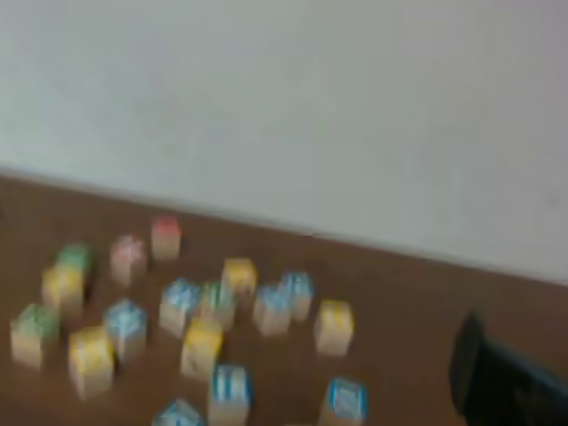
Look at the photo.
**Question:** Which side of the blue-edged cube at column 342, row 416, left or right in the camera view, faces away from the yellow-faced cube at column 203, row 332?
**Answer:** right

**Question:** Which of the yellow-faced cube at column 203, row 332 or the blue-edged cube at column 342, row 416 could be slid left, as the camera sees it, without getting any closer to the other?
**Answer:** the yellow-faced cube

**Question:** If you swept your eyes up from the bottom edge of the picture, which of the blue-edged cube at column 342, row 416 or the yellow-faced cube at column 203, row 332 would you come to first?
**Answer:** the blue-edged cube

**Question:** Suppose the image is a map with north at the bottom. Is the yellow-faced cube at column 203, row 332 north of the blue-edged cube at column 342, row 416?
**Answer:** no

